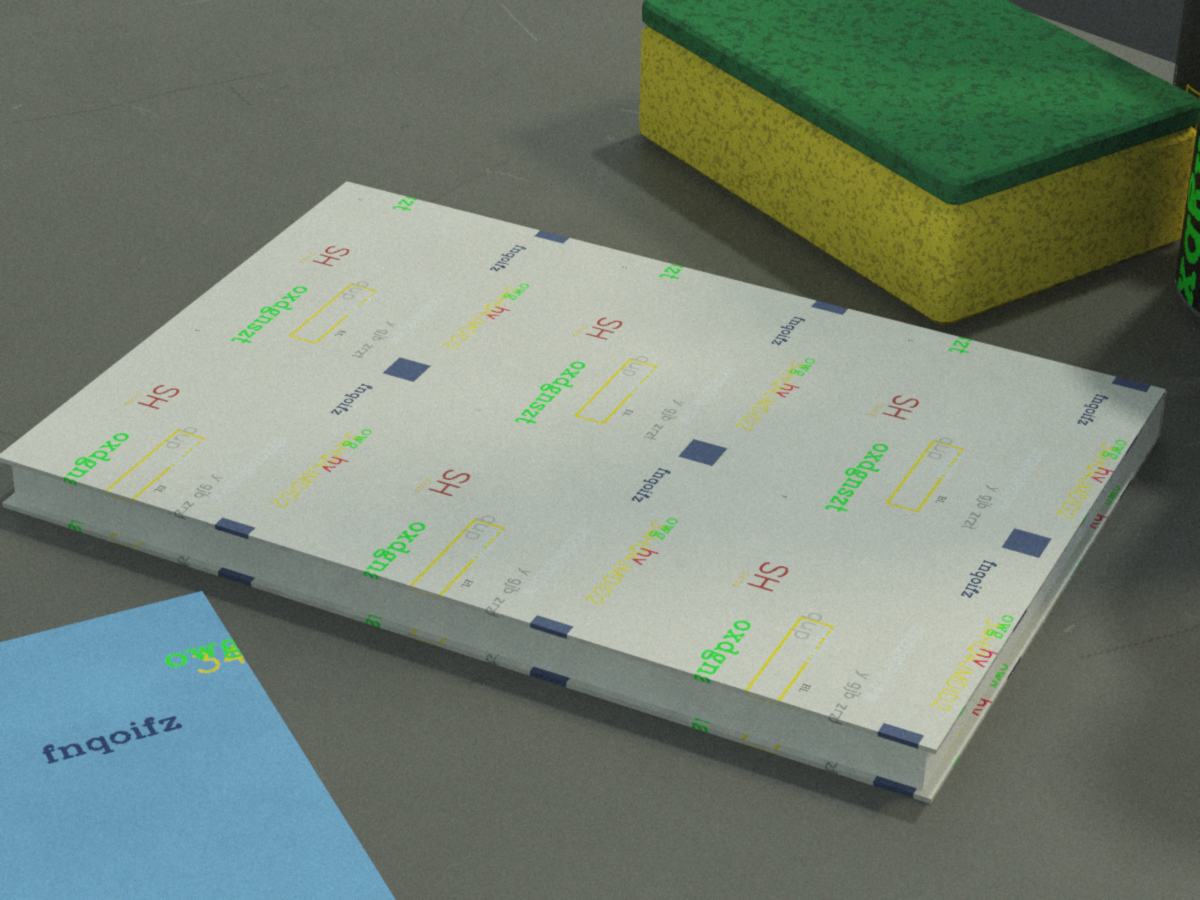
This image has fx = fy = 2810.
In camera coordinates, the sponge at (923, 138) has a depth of fifty-eight centimetres.
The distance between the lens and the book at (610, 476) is fifty-two centimetres.
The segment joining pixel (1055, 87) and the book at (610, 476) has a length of sixteen centimetres.
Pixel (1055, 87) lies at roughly sixty-one centimetres from the camera.
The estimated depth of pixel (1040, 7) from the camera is two hundred eighty-five centimetres.
